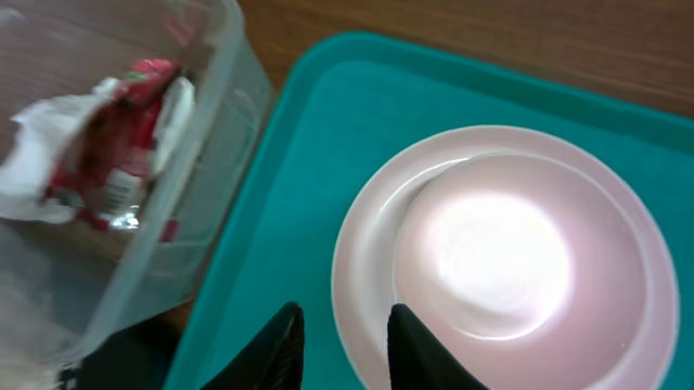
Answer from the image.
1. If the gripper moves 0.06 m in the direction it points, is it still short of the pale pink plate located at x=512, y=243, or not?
yep
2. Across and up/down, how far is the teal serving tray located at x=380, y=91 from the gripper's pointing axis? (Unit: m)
right by 0.024 m / up by 0.034 m
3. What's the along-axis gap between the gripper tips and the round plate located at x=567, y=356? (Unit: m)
0.060 m
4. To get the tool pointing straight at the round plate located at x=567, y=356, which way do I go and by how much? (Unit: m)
right by 0.117 m / down by 0.083 m
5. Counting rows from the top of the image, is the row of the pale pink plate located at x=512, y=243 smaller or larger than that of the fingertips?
smaller
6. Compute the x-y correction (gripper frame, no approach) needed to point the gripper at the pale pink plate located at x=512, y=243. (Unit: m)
right by 0.103 m / down by 0.046 m
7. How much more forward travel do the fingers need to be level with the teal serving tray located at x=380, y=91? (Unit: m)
0.182 m
